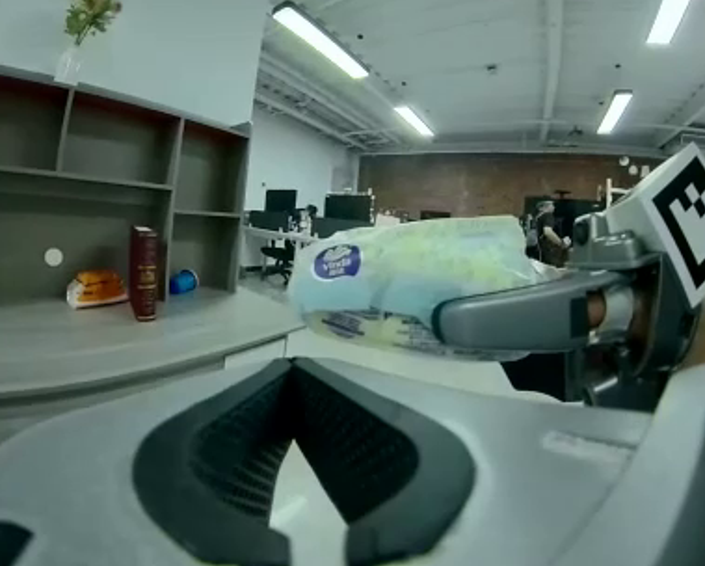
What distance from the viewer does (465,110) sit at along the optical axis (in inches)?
148.20

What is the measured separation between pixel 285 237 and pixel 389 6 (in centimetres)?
262.2

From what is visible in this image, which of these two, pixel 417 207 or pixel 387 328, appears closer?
pixel 387 328

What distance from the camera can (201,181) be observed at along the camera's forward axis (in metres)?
0.83

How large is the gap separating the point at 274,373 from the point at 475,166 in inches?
222.98

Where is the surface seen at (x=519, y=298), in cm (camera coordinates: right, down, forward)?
(8.1, 1.0, 13.5)

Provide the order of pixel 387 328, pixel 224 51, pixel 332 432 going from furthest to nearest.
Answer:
pixel 224 51
pixel 387 328
pixel 332 432

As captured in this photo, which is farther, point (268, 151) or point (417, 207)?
point (417, 207)

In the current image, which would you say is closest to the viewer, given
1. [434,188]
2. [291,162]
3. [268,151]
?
[268,151]

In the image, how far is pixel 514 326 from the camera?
0.444 feet

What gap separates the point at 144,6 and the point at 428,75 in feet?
11.07

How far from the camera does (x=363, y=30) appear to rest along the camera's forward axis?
2.10m

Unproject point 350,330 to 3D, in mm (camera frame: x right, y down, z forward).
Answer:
(-1, 26, 160)

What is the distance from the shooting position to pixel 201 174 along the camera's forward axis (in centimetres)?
82.2

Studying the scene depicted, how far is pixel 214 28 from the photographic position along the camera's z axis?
0.67 metres

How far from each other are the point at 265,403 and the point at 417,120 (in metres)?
4.30

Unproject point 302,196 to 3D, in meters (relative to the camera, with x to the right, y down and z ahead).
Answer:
(-0.821, -1.463, 4.546)

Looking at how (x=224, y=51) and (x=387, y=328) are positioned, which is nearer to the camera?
(x=387, y=328)

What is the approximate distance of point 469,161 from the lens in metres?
4.85

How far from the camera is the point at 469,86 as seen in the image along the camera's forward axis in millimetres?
3051

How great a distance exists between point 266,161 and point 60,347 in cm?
397.0

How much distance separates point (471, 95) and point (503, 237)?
4.25 meters

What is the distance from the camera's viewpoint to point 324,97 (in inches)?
132.19
